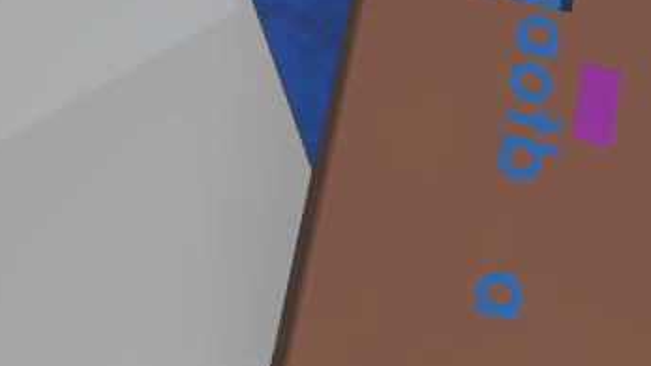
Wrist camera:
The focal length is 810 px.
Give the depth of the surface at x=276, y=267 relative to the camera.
9.8 in.
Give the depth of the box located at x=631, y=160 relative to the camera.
6.3 in.
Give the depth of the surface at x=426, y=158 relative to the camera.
6.1 in.
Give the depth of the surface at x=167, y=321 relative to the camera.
9.6 in.
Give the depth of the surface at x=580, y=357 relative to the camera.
6.0 in.
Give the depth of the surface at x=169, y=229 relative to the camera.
9.8 in.
